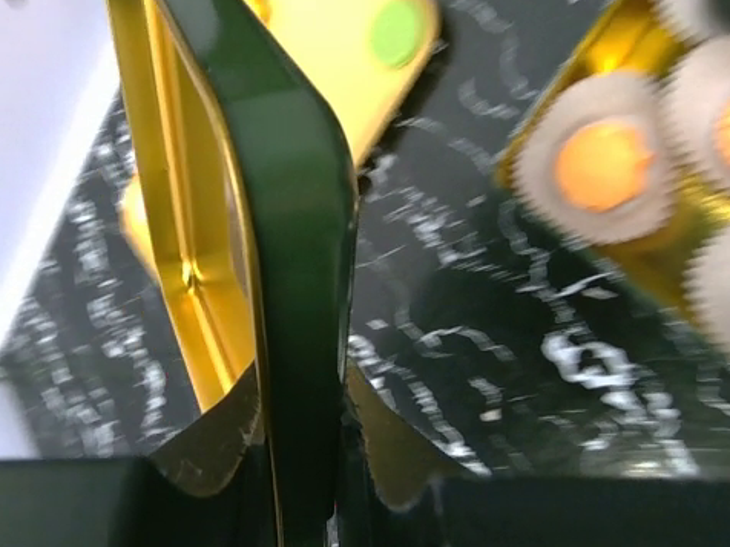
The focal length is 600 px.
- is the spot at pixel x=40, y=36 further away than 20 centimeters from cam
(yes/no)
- Yes
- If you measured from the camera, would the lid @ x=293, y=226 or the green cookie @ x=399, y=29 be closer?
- The lid
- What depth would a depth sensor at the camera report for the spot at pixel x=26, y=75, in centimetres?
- Roughly 57.6 centimeters
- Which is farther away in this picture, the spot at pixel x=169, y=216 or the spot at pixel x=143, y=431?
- The spot at pixel x=143, y=431
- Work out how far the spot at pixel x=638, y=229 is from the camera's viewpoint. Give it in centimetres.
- Roughly 28.4 centimeters
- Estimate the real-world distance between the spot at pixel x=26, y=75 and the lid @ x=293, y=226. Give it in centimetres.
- Roughly 63.4 centimeters
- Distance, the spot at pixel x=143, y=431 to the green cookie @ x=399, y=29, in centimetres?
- Roughly 41.5 centimeters
